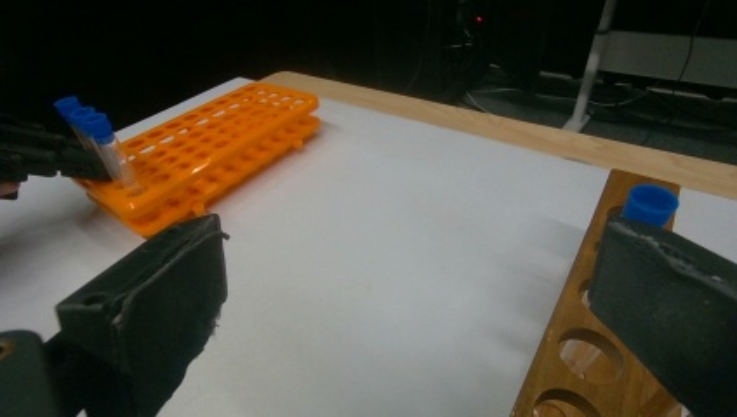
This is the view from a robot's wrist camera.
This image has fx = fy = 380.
**Question:** Depth to the blue cap @ (652, 207), please.
**Answer:** Close to 14.7cm.

**Question:** So how far away from us is the wooden rack @ (579, 348) in this picture?
**Answer:** About 15.1cm.

**Question:** Determine the distance from the blue cap @ (652, 207) to the wooden rack @ (579, 348).
**Answer:** The distance is about 6.3cm.

**Question:** what's the real distance pixel (647, 134) to pixel (167, 364)
**Answer:** The distance is about 189.1cm.

**Question:** Please tell me the depth of pixel (199, 28) as seen from the camera.
**Answer:** The camera is 119.9cm from pixel (199, 28).

**Question:** What depth does the camera see pixel (296, 68) at?
**Answer:** Approximately 165.8cm.

**Question:** How far does the camera sit from pixel (167, 364)?
**Answer:** I'd estimate 6.6cm.

